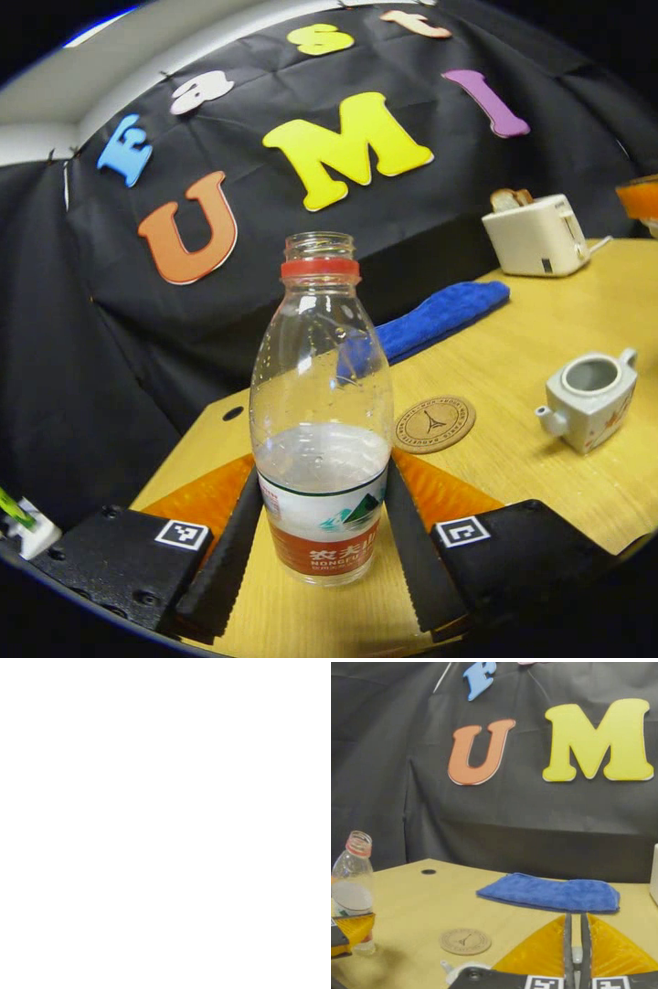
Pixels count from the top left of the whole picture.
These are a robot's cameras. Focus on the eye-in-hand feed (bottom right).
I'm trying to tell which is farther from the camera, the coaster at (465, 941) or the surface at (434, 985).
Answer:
coaster at (465, 941)
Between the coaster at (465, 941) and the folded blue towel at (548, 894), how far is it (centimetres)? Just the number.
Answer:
28.4
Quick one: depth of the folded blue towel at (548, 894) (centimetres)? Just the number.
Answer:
57.7
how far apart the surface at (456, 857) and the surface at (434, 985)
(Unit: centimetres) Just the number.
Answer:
84.1
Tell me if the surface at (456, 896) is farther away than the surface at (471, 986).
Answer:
yes
